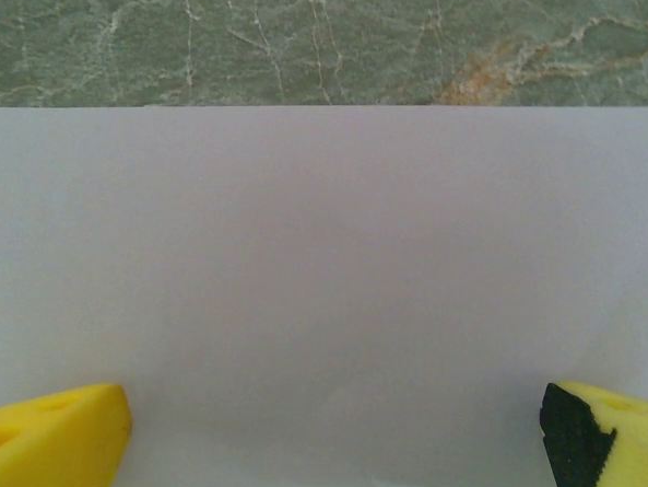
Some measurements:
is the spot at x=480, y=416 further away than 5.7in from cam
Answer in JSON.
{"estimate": false}
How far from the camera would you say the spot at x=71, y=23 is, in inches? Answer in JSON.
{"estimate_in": 3.7}
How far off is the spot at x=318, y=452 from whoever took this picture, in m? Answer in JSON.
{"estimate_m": 0.098}
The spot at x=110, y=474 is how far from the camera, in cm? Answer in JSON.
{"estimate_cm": 9.1}
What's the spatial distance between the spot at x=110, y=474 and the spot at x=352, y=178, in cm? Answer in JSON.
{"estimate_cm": 8.2}
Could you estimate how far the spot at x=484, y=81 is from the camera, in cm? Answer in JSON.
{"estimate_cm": 9.4}
